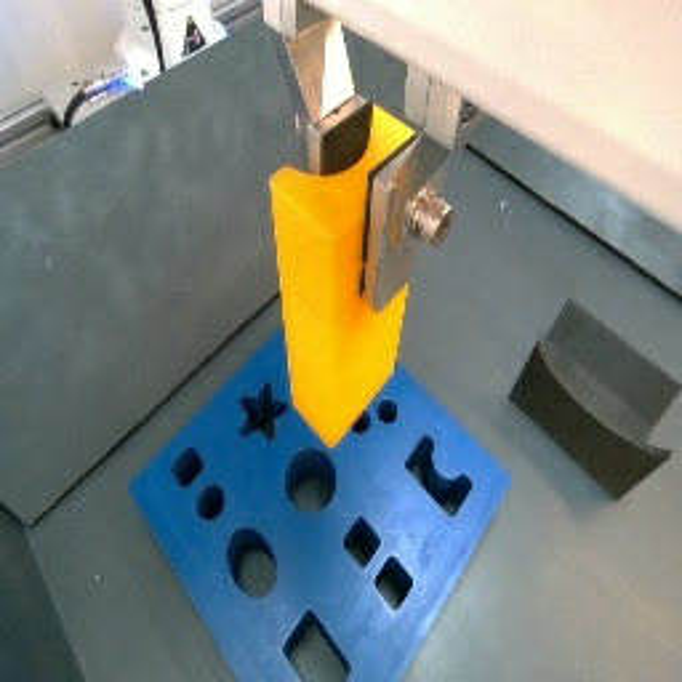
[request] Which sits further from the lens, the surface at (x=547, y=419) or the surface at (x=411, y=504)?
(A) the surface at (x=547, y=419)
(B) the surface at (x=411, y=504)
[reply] A
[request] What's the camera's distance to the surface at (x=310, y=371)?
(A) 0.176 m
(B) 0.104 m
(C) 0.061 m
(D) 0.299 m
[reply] A
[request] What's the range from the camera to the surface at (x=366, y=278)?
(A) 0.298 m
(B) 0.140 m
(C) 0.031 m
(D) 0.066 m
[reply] B
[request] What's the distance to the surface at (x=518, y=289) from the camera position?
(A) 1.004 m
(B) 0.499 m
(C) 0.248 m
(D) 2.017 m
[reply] B
